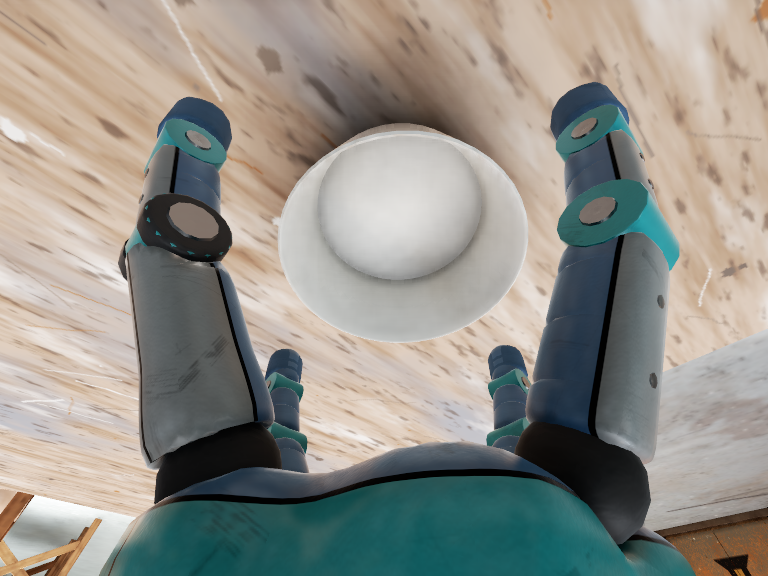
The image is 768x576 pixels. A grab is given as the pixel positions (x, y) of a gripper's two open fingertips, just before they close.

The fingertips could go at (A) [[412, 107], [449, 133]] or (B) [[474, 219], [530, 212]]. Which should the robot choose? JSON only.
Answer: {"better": "B", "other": "too_narrow"}

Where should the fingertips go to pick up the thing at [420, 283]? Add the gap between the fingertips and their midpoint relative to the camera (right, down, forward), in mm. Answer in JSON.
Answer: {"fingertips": [[275, 238], [330, 235]], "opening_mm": 32, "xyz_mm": [-46, -29, 189]}

